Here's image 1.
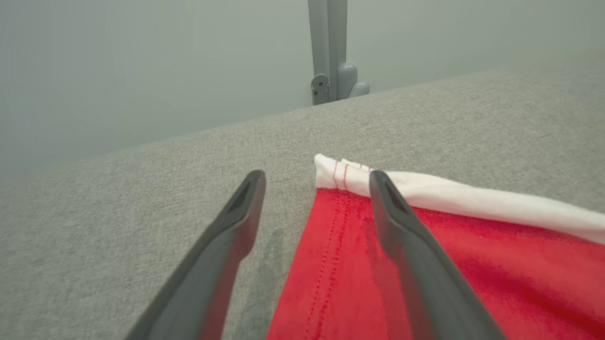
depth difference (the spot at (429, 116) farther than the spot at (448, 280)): 108 mm
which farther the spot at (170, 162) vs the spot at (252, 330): the spot at (170, 162)
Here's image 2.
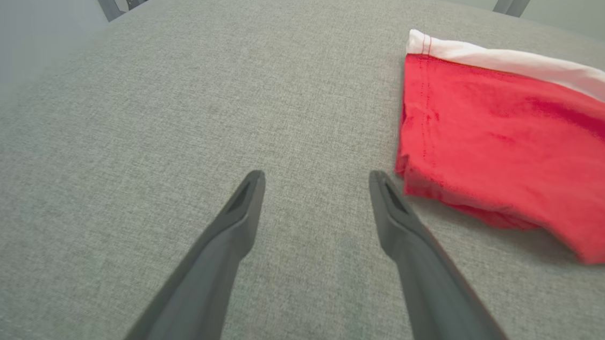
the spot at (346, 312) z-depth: 113 mm
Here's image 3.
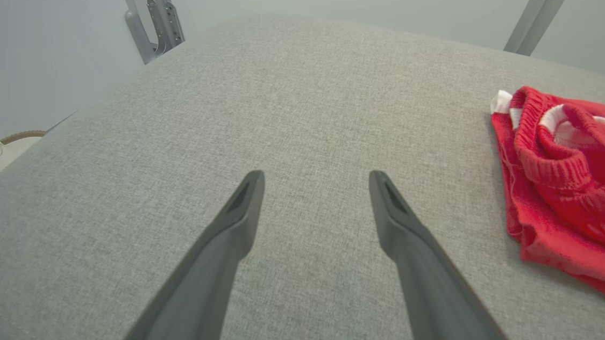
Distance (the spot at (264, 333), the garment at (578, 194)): 172 mm
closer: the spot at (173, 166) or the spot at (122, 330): the spot at (122, 330)
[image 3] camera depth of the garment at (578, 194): 127 mm
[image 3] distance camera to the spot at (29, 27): 459 mm
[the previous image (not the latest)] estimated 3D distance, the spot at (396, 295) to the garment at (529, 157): 115 mm
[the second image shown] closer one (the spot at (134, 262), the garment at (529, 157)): the spot at (134, 262)
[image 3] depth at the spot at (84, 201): 167 mm
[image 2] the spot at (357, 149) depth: 156 mm
